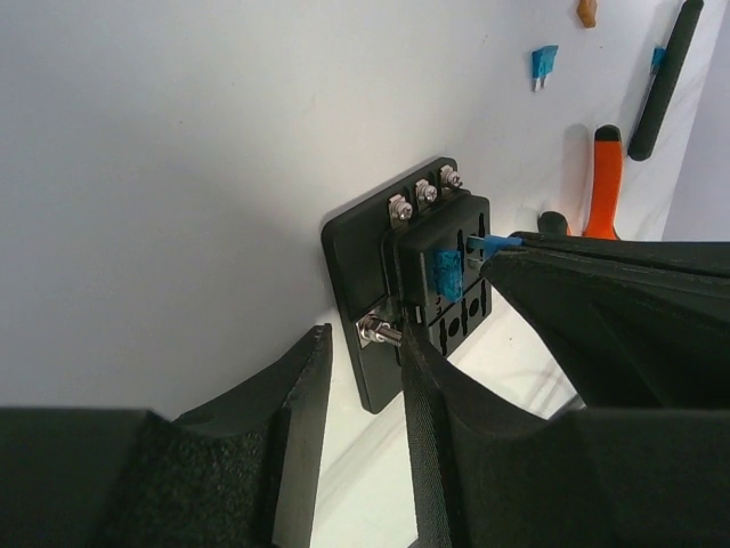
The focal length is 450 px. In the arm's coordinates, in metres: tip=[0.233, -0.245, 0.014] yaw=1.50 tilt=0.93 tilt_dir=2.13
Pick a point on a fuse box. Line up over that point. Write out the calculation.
Fuse box: pixel (446, 234)
Where the gripper would land: (337, 325)
Error right in the picture ≈ 0.037 m
Error up in the picture ≈ 0.028 m
Picture right, in the arm's axes = (cos(yaw), sin(yaw)) = (cos(1.50), sin(1.50)) = (0.071, 0.997)
Picture up, in the arm's axes = (-sin(yaw), cos(yaw)) = (-0.997, 0.071)
Move = error right × picture right + error up × picture up = 0.037 × (0.071, 0.997) + 0.028 × (-0.997, 0.071) = (-0.025, 0.039) m
Target = tip + move = (0.233, -0.245) + (-0.025, 0.039) = (0.208, -0.206) m
Distance to move = √((-0.025)² + 0.039²) = 0.046 m
Lined up before the move (within 0.02 m)? 0.046 ≥ 0.02, so no
